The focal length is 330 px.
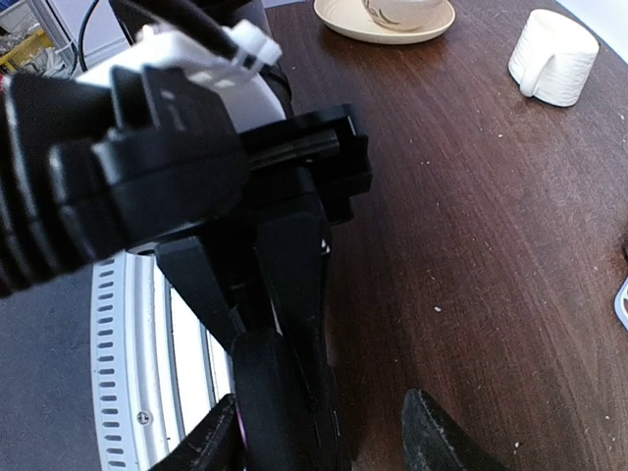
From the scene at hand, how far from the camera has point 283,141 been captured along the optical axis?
10.7 centimetres

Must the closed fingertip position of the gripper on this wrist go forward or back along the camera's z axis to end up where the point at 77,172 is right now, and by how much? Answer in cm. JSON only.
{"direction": "back", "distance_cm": 6.3}

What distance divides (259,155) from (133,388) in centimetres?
21.9

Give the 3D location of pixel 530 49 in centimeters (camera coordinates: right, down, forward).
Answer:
(23.8, -20.6, 28.2)

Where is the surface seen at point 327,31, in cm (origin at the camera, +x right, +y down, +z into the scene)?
(1.1, -27.6, 40.0)

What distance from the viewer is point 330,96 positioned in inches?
13.15

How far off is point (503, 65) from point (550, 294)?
0.993ft

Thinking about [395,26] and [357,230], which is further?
[395,26]

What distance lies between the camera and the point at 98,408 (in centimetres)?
20.5

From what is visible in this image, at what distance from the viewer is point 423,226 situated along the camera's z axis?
0.257 meters

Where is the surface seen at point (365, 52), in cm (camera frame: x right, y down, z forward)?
(5.8, -22.4, 36.9)

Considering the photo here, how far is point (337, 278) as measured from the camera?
244mm

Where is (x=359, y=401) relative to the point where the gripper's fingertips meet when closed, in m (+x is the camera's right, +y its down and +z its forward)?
(0.026, 0.058, 0.111)

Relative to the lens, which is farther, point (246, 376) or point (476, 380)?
point (476, 380)

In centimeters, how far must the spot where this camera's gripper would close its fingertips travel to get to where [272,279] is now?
4.5

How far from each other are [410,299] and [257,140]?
0.565ft

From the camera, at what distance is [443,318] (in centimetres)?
22.3

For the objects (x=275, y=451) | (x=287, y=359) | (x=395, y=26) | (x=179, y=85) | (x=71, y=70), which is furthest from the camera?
(x=71, y=70)

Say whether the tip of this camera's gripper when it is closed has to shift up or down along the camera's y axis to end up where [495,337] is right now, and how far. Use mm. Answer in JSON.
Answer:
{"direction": "down", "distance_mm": 21}

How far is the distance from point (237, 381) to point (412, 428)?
2.15 inches

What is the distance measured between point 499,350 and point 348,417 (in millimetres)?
118

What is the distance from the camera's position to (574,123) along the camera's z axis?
0.299 m

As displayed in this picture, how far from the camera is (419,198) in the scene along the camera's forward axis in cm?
26.9

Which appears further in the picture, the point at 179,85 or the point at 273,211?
the point at 273,211

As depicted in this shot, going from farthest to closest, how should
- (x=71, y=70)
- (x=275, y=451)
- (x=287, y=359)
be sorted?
1. (x=71, y=70)
2. (x=287, y=359)
3. (x=275, y=451)

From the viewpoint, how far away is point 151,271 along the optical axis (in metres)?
0.257

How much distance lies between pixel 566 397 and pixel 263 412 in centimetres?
24.1
